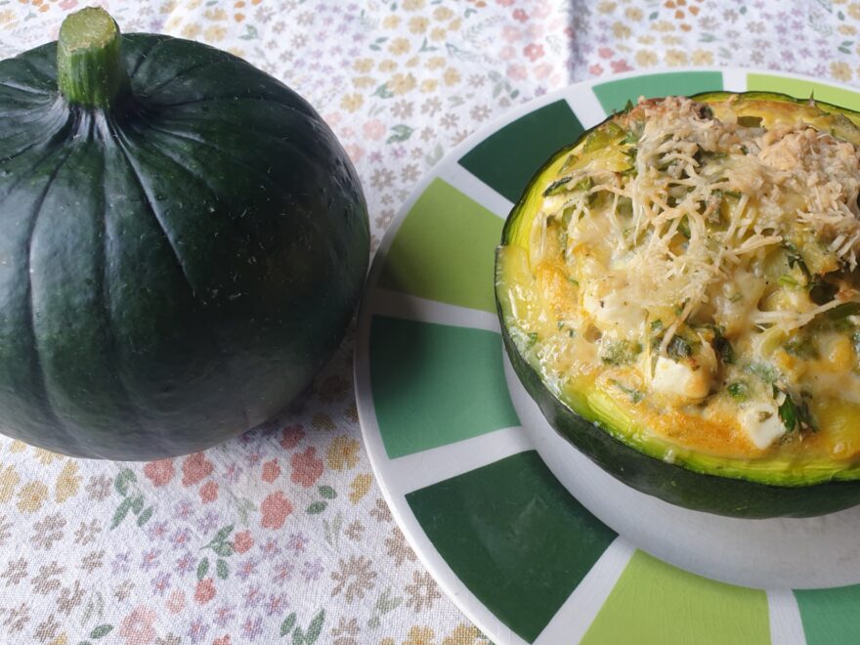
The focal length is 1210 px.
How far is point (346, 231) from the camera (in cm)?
38.6
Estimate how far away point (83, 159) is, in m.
0.35
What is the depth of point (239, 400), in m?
0.37
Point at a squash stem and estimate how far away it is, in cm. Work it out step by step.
Location: (91, 60)
Opposite edges: (84, 8), (98, 108)
Span in pixels = sqrt((98 - 84)^2 + (108 - 8)^2) = 101 px
Actual span: about 2.9 cm
Distance = focal length * actual span / span in pixels = 1210 * 2.9 / 101 = 34.7 cm
